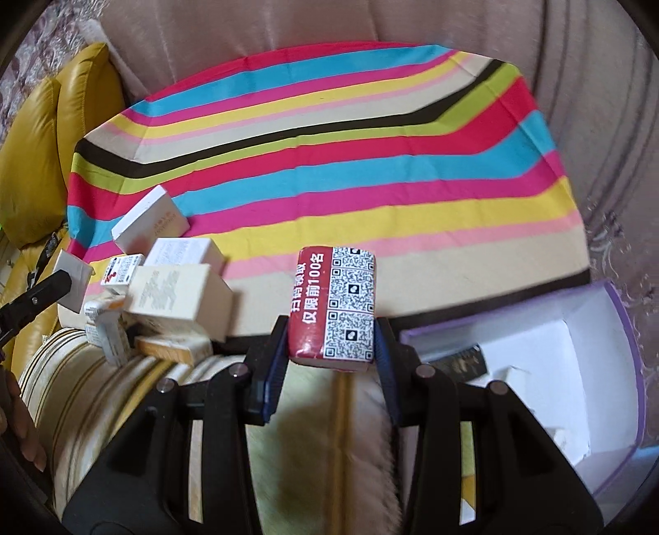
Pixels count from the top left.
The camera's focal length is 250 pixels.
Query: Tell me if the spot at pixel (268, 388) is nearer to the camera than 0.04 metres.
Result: no
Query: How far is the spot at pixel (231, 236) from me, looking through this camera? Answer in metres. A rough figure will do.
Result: around 0.27 metres
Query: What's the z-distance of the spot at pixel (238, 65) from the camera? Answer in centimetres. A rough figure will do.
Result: around 45 centimetres
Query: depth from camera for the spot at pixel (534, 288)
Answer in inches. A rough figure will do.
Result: around 7 inches
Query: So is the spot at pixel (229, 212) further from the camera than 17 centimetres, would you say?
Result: yes
